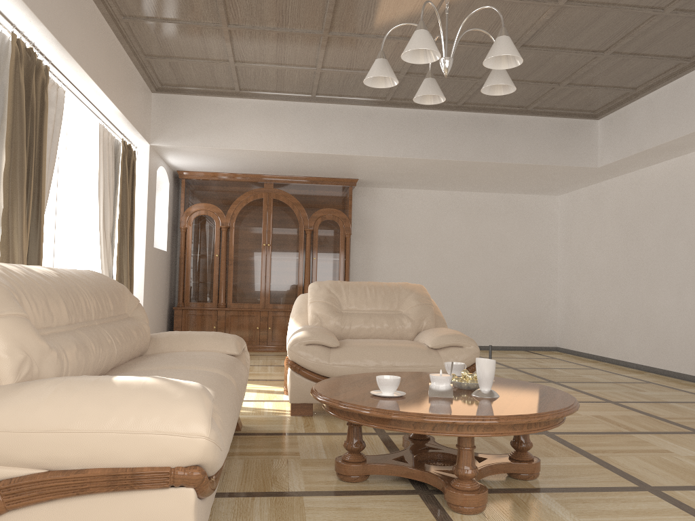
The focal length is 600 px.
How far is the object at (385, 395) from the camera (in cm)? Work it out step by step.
Edge pixels: (370, 393), (405, 394)
Physical span: about 14.8 cm
Span in the image = sqrt((405 - 370)^2 + (394 - 393)^2) = 35 px
Distance = focal length * physical span / span in the image = 600 * 14.8 / 35 = 253.7 cm
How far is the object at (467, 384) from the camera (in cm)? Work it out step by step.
Edge pixels: (451, 383), (480, 387)
Physical span: about 13.3 cm
Span in the image = sqrt((480 - 451)^2 + (387 - 383)^2) = 29 px
Distance = focal length * physical span / span in the image = 600 * 13.3 / 29 = 275.2 cm
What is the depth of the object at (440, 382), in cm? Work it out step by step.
Edge pixels: (441, 369), (441, 398)
Physical span: about 12.5 cm
Span in the image = 398 - 369 = 29 px
Distance = focal length * physical span / span in the image = 600 * 12.5 / 29 = 258.6 cm
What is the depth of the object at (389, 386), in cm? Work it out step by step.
Edge pixels: (376, 381), (400, 381)
Physical span: about 10.1 cm
Span in the image = 400 - 376 = 24 px
Distance = focal length * physical span / span in the image = 600 * 10.1 / 24 = 252.5 cm
